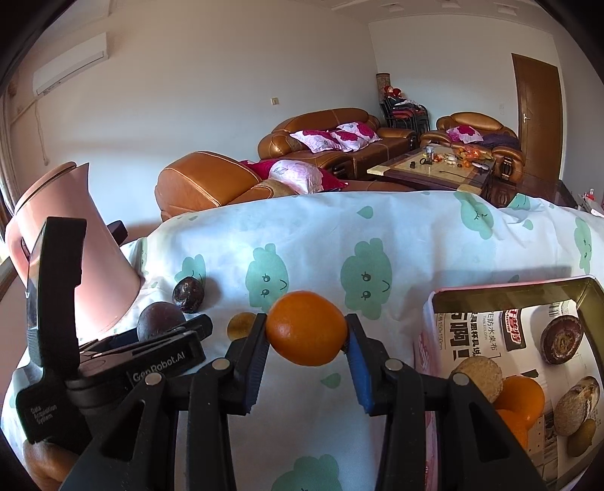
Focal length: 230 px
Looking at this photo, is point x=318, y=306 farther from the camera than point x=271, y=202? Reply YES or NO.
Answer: NO
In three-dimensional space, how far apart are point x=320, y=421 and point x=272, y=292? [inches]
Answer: 4.9
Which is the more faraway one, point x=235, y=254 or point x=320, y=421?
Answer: point x=235, y=254
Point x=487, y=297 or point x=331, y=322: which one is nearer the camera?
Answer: point x=331, y=322
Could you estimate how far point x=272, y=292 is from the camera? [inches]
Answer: 8.4
